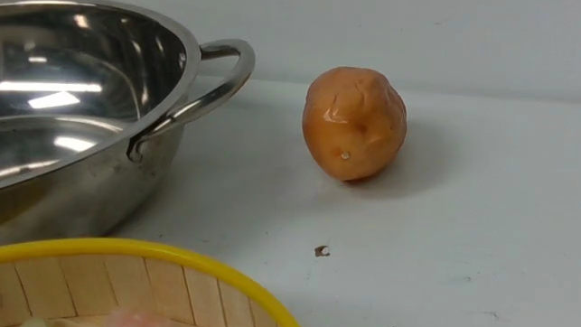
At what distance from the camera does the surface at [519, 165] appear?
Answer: approx. 0.488 m
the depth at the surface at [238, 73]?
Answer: approx. 0.471 m
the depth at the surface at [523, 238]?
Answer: approx. 0.424 m
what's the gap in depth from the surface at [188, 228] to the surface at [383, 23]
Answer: approx. 0.118 m
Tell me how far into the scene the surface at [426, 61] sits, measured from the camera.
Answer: approx. 0.584 m
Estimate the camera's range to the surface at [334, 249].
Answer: approx. 0.431 m
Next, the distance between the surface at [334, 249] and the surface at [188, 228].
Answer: approx. 0.086 m
